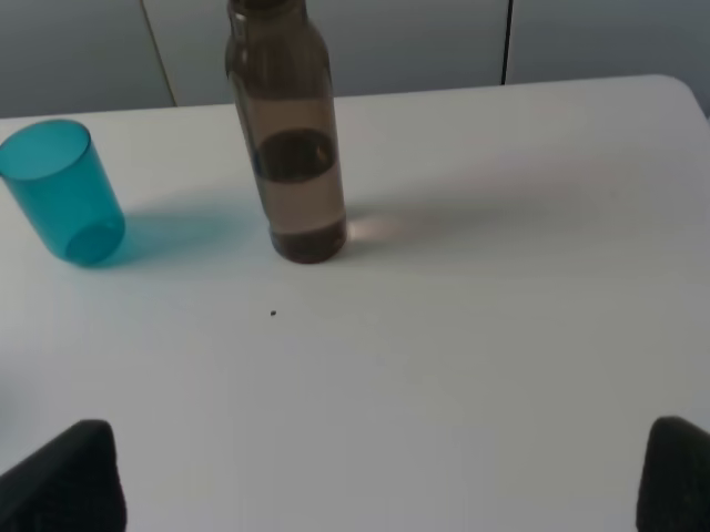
- estimated depth of point <202, 473>: 36.6 centimetres
- nearer of point <407, 263> and point <618, 380>: point <618, 380>
- depth to point <564, 267>: 44.5 centimetres
- point <470, 368> camera depth: 39.8 centimetres
- point <592, 341> distance from lens: 40.5 centimetres
- direct distance point <407, 263>–point <618, 380>: 15.1 centimetres
